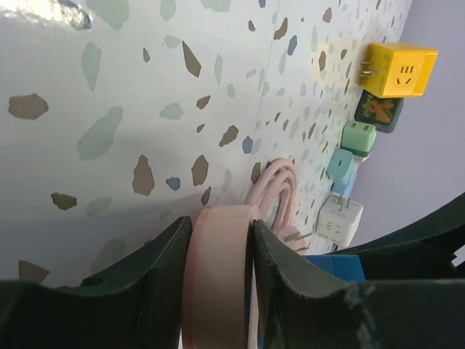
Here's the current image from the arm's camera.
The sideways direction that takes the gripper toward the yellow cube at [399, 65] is right.
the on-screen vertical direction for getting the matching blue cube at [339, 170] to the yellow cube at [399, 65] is up
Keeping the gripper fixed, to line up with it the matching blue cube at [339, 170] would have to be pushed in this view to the left.
